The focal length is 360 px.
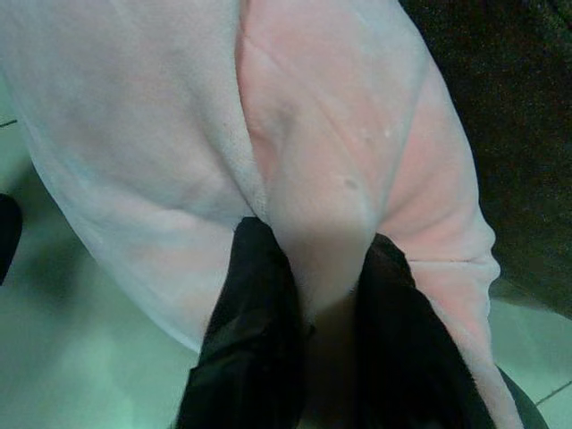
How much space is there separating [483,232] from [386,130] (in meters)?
0.06

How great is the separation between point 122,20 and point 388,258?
0.07 meters

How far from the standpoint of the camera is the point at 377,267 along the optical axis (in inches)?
2.62

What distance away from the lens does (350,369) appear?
68 millimetres

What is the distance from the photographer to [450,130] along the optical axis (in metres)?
0.10

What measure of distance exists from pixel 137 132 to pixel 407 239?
7.7 cm

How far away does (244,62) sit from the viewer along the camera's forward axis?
0.235 feet

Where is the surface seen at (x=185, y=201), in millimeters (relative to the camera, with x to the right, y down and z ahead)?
(-27, -3, 99)

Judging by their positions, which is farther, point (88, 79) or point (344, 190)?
point (88, 79)

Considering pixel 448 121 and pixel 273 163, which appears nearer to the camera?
pixel 273 163

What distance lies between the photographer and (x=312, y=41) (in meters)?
0.07

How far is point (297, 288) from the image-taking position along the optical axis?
0.07 metres

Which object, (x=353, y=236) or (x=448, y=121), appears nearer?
(x=353, y=236)

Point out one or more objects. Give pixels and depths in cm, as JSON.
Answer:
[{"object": "pink pillow", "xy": [295, 135], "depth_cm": 6.9}]

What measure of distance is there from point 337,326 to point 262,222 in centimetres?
2.6

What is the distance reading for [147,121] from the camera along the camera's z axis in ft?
0.28

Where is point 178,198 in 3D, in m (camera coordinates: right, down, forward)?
(-0.029, -0.004, 0.099)

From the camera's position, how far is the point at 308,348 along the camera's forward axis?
6.8 centimetres
